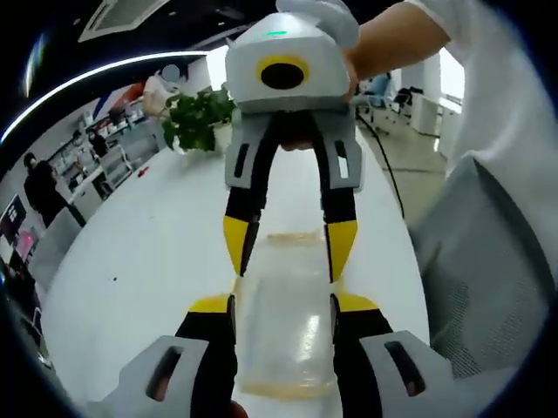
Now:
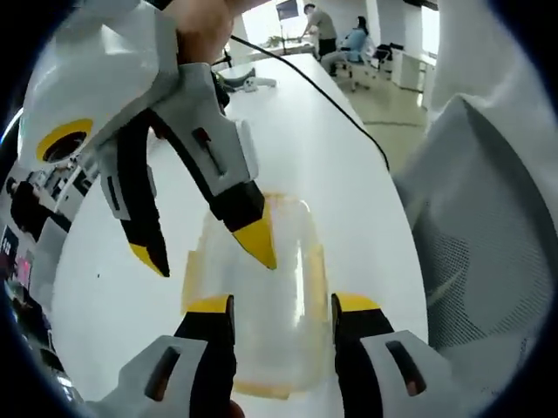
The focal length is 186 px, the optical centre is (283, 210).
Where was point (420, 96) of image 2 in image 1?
[437, 141]
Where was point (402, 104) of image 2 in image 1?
[419, 150]
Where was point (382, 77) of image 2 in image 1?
[402, 121]
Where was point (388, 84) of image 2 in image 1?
[407, 129]
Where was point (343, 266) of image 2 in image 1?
hidden
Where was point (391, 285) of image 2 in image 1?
[400, 315]
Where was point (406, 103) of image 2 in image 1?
[423, 148]
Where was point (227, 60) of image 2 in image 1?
hidden
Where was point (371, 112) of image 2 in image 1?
[390, 158]
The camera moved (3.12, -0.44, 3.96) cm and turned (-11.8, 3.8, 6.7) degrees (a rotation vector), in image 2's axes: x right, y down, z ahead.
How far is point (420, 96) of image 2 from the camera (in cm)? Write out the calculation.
In image 1: (437, 141)
Lens distortion: too large to triangulate
Depth by eye ~ 211.5 cm
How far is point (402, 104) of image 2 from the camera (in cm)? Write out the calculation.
In image 1: (419, 150)
Lens distortion: too large to triangulate
Depth by eye ~ 190.6 cm
